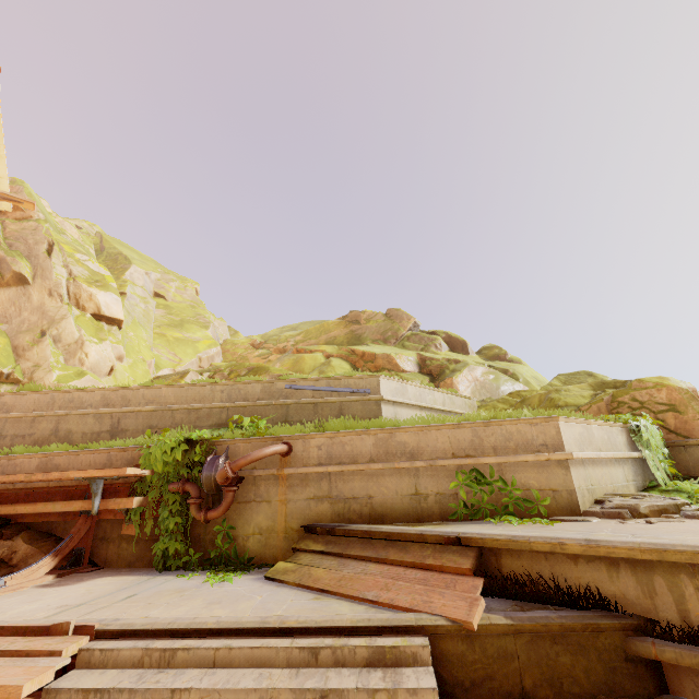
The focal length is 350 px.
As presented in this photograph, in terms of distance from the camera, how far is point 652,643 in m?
2.71

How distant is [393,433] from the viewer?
5645 mm

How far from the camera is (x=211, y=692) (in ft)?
8.43

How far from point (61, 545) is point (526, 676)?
21.6 ft

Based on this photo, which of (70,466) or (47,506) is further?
(70,466)

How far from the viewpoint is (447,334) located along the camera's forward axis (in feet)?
68.4

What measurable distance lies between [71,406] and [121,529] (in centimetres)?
381

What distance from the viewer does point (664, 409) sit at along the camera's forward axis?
25.1 feet

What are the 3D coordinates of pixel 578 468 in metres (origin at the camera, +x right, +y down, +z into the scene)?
(3.37, 1.74, 5.14)

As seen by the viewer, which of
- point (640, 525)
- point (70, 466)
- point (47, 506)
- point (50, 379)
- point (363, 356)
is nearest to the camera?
point (640, 525)

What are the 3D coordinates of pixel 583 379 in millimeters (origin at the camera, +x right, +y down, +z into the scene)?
(8751, 1122, 13055)

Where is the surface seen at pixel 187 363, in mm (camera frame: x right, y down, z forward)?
(-8092, 681, 17438)

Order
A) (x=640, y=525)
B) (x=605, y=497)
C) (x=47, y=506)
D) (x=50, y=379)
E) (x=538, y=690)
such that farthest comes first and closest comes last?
(x=50, y=379), (x=47, y=506), (x=605, y=497), (x=640, y=525), (x=538, y=690)

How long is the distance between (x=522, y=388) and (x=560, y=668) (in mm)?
14102

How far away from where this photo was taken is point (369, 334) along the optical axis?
2006 cm

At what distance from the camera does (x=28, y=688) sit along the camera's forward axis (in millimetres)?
2406

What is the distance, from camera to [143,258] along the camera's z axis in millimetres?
22172

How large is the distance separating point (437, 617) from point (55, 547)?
6.45m

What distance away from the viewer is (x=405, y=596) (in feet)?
11.1

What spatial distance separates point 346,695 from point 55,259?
655 inches

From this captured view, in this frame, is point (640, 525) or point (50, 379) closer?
point (640, 525)

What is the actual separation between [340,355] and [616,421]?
1146 cm

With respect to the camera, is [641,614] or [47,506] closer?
[641,614]
